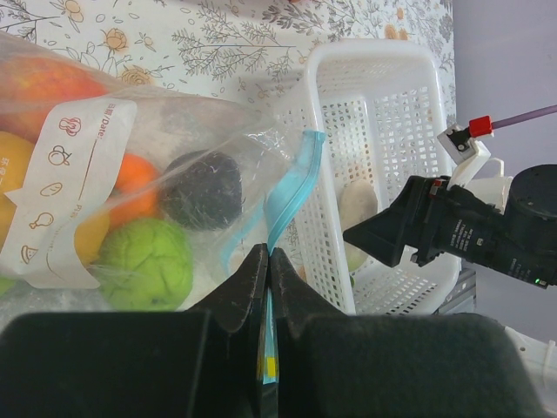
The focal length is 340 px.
**Depth estimate for the spot at pixel column 533, row 18, please. Answer in m. Format: JSON**
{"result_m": 0.657}

**From where this photo was taken, how far away is the spot at pixel column 463, row 266, in m? Format: JSON**
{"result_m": 0.791}

**Is the spot at pixel column 479, row 57 more in the foreground than the spot at pixel column 432, row 70? Format: JSON**
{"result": false}

